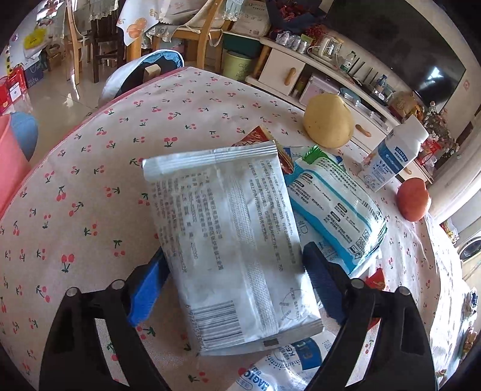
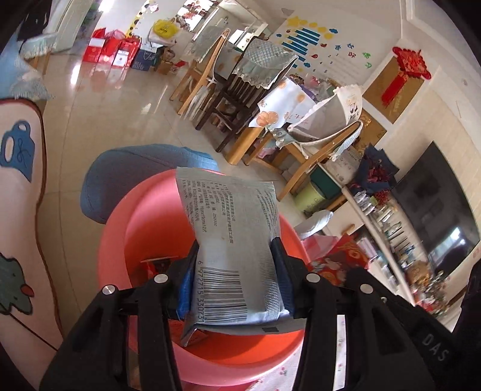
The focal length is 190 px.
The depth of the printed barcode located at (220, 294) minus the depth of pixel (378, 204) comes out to -115.6 centimeters.
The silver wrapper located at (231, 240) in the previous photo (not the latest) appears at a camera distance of 9.6 centimeters.
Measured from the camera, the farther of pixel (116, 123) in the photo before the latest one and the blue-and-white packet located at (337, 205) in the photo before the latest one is pixel (116, 123) in the photo before the latest one.
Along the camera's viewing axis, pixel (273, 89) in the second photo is 100.2 centimeters out.
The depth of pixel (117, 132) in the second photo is 92.5 centimeters.
